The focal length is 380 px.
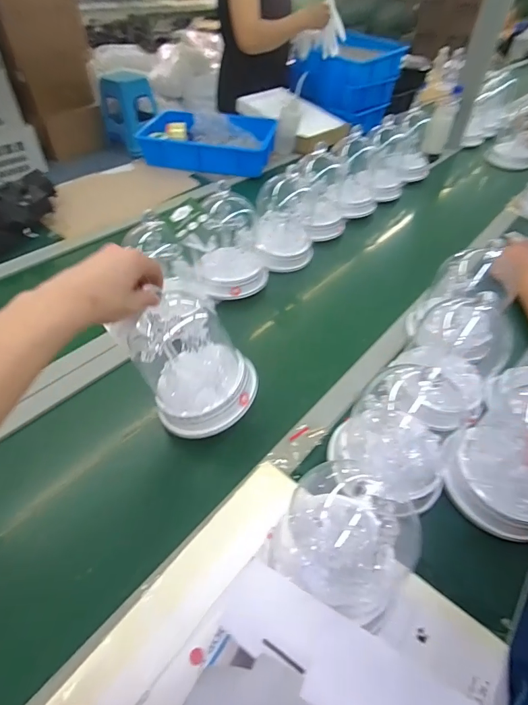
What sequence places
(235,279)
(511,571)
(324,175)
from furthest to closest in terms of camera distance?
(324,175), (235,279), (511,571)

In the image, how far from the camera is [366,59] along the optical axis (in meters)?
1.373

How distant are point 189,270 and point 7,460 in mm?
405

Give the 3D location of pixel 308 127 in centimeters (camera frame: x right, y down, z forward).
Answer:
(15.6, -78.6, 131.5)

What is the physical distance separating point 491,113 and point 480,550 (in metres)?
1.732

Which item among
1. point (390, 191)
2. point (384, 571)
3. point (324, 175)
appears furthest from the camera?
point (390, 191)

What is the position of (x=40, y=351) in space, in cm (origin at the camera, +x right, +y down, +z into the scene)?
(-16.6, -0.2, 29.1)

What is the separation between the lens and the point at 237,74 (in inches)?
57.53

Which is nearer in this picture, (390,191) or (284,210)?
(284,210)

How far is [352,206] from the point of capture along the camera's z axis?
1.003 meters

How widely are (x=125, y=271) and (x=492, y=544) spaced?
21.97 inches

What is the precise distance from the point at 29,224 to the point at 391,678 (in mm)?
1041

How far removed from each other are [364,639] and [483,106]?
186.5cm

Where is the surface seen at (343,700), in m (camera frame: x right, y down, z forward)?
(0.062, 0.268, 0.302)

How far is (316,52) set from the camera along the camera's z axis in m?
1.446

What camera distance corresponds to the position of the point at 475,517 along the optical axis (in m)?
0.503

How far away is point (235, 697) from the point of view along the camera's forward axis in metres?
0.301

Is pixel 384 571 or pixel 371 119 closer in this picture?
pixel 384 571

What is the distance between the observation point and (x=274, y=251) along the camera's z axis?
2.887 ft

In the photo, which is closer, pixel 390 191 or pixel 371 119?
pixel 390 191

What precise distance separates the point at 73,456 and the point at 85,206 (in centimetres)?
73.9

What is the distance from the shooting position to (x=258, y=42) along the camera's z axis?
1.274m

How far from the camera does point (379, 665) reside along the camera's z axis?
1.072 ft
